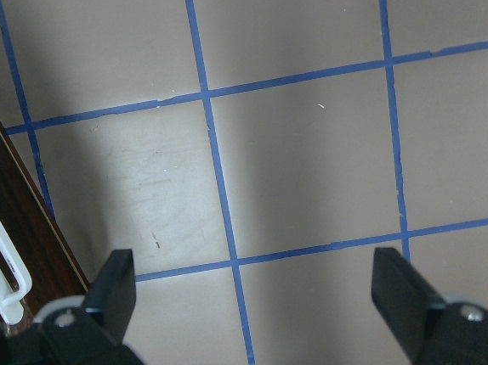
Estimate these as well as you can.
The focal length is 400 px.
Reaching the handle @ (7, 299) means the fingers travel 9.0 inches to the left, 5.6 inches down and 7.8 inches forward.
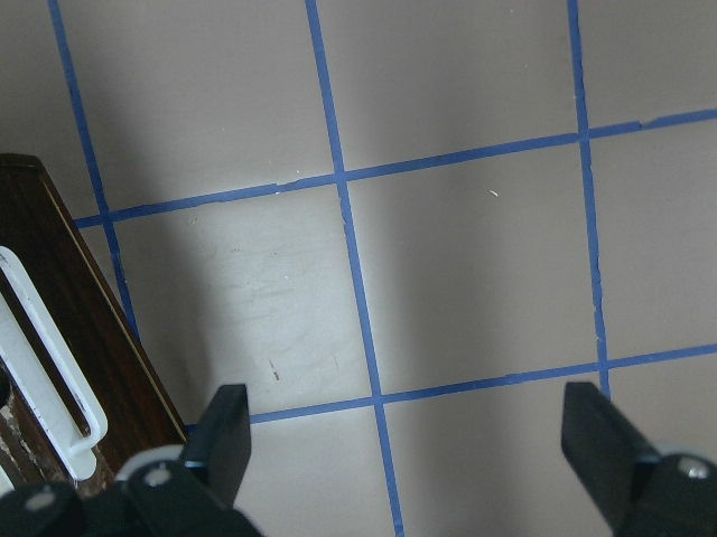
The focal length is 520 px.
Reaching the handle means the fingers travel 9.1 inches to the left, 5.4 inches down and 7.7 inches forward.
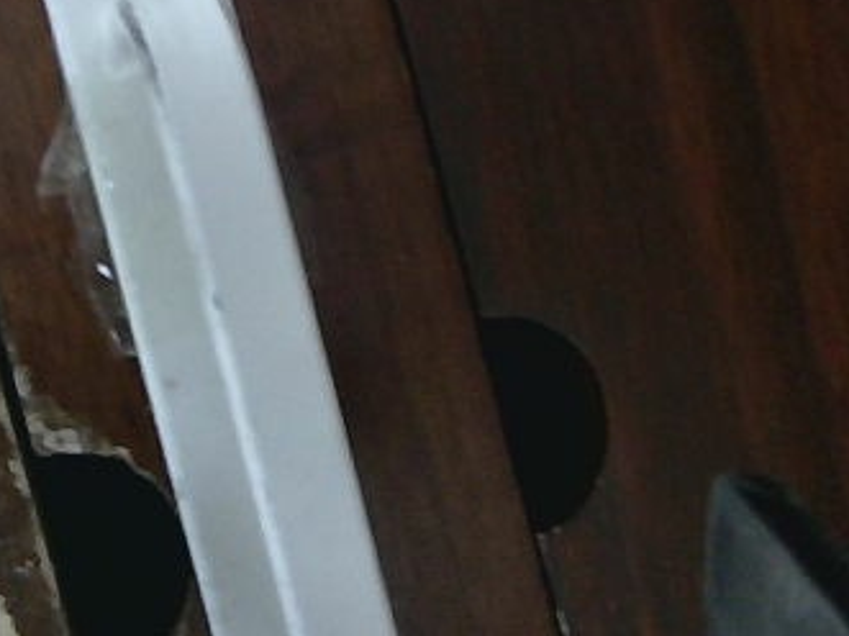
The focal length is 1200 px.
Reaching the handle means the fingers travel 1.0 inches to the left, 1.9 inches up and 0.5 inches forward.
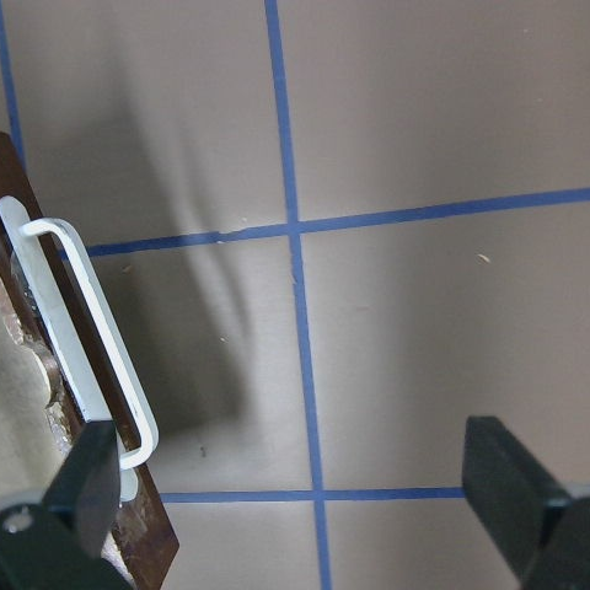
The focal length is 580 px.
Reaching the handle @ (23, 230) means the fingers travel 6.0 inches to the left, 1.4 inches up and 7.9 inches forward.
